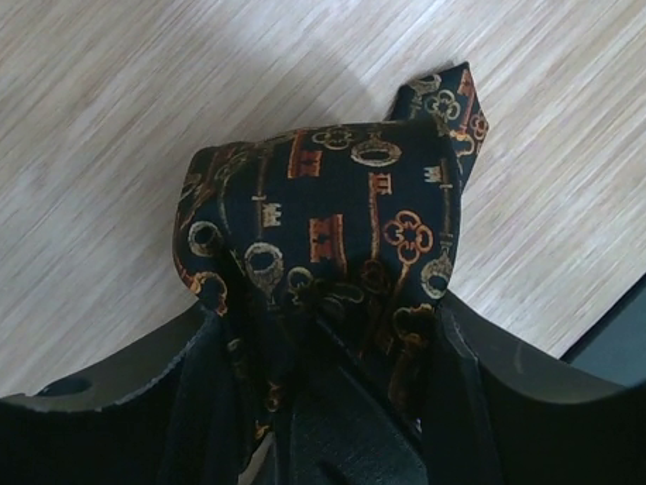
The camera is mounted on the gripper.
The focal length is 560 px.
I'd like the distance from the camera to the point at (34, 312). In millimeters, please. 178 mm
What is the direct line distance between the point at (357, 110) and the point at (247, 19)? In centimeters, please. 4.6 cm
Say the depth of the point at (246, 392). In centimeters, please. 11.6 cm
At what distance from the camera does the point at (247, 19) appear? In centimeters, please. 16.1 cm
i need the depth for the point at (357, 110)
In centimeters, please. 18.2 cm
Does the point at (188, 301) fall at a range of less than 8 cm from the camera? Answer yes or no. no
